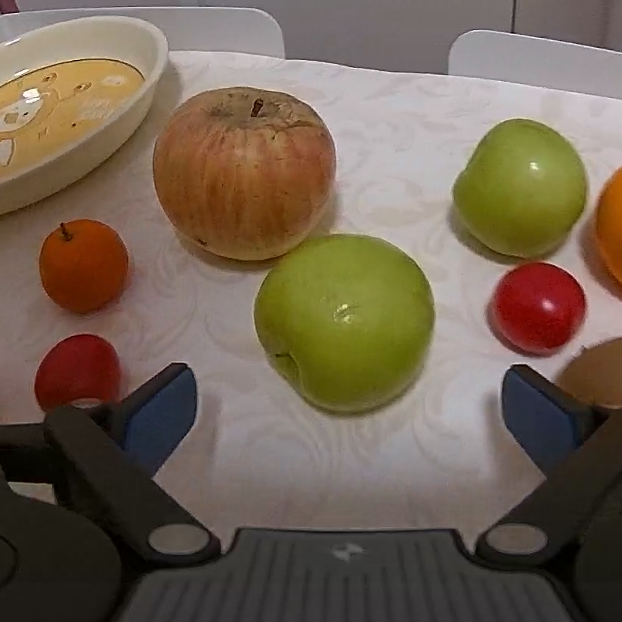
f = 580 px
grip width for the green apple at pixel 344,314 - 5.3cm
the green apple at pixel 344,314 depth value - 16.0cm
